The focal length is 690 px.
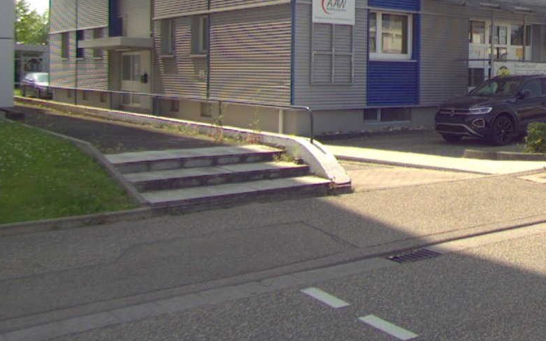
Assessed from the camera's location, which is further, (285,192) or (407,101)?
(407,101)

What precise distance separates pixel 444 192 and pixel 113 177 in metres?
3.79

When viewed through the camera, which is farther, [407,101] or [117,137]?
[407,101]

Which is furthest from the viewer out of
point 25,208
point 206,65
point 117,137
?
point 206,65

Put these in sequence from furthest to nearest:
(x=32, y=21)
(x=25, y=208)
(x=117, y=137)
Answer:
(x=32, y=21) → (x=117, y=137) → (x=25, y=208)

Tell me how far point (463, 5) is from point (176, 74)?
9.23m

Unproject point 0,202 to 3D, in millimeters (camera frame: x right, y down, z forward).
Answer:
(-2457, 256, 6975)

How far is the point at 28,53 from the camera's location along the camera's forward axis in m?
55.1

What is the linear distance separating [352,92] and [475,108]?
12.1ft

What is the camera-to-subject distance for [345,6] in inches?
667

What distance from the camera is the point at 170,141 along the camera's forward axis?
976cm

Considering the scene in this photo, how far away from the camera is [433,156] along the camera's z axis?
39.3 feet

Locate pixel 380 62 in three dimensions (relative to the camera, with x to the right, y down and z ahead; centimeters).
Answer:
(281, -270, 1781)

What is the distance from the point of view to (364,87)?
1750 centimetres

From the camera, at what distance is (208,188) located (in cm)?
767

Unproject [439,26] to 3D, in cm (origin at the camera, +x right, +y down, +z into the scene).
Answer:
(464, -386, 1867)

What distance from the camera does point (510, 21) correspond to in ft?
67.9

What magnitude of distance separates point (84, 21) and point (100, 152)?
23539 millimetres

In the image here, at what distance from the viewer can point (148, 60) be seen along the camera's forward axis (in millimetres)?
25641

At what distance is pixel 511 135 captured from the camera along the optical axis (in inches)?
583

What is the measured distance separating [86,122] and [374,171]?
19.7ft

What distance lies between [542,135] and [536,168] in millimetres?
1502
